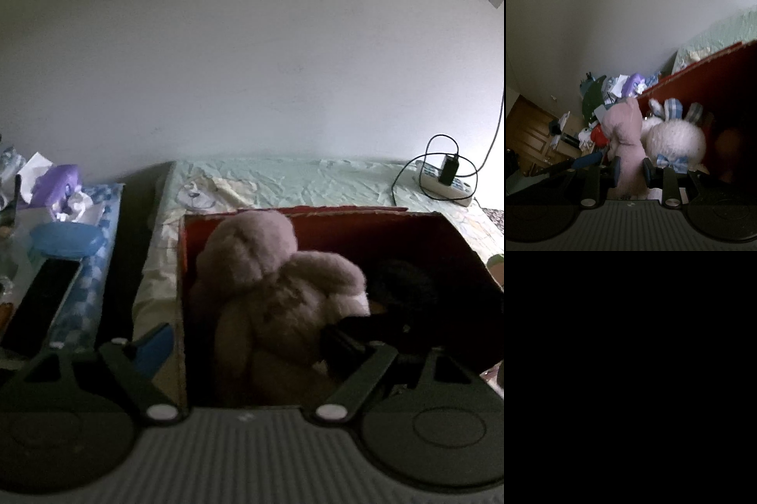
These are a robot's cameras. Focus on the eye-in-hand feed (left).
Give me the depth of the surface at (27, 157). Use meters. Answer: 0.509 meters
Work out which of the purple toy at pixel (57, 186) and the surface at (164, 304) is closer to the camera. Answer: The surface at (164, 304)
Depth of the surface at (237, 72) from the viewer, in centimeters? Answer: 50.6 centimeters
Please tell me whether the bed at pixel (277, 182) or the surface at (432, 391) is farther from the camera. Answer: The bed at pixel (277, 182)
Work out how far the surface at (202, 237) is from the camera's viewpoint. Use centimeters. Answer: 24.6 centimeters
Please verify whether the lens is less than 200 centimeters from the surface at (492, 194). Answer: Yep
